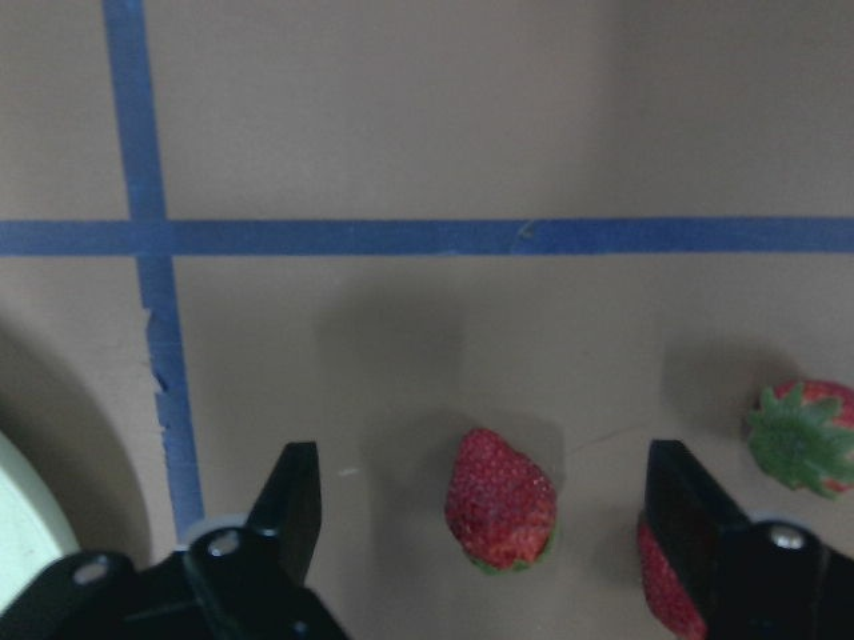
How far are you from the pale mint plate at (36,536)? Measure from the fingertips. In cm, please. About 13.0 centimetres
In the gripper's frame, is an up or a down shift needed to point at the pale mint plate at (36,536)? Down
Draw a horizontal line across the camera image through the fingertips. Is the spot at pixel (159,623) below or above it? Below
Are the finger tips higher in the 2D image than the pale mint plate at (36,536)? Yes
